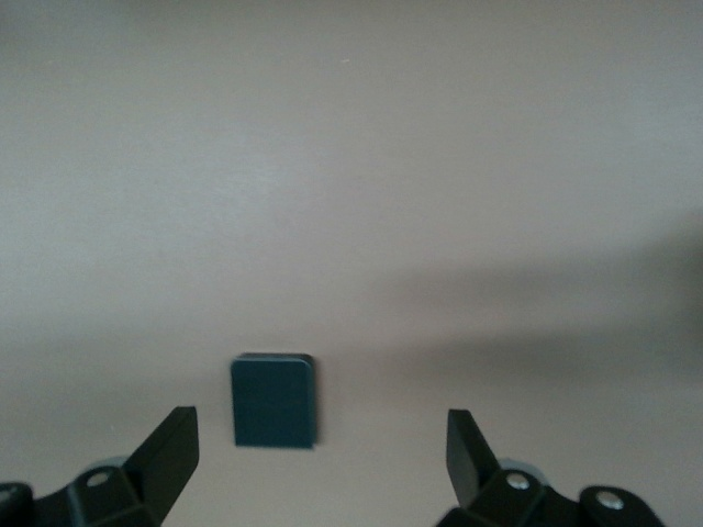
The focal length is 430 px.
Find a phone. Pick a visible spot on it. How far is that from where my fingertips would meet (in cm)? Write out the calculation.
Where the fingertips would meet: pixel (326, 419), depth: about 16.4 cm
Phone: pixel (274, 401), depth: about 36.9 cm
Forward = object depth - fingertip depth = 36.9 - 16.4 = 20.5 cm
Right of the fingertips: about -5.9 cm
Down from the fingertips: about 5.9 cm
Distance = sqrt(forward^2 + right^2 + down^2) = sqrt(20.5^2 + (-5.9)^2 + 5.9^2) = 22.1 cm
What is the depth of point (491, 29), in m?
0.34
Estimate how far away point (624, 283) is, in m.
0.34
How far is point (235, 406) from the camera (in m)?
0.37
